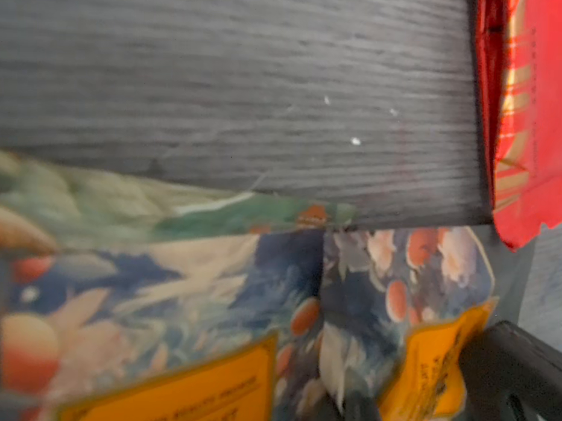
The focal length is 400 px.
### Guess how far the orange-labelled tea bag at column 426, row 386 is from the lens. (in inches)
3.8

### Where along the depth axis is pixel column 253, row 193, counting from the camera? (in inches)
3.1

### What's the camera depth reading for pixel column 55, row 68? (in inches)
2.4

### How far is pixel column 479, row 373 from where the picture was taken? (in inches)
4.0

### Need depth of pixel column 108, row 50 from the camera. (in inches)
2.5

### How far is pixel column 415, row 21 from me, looking through this camera? (in inches)
3.4

### Tell me the distance from the viewpoint to pixel column 474, row 266. (in inches)
3.9

### What's the depth to pixel column 410, row 146? (in inches)
3.6

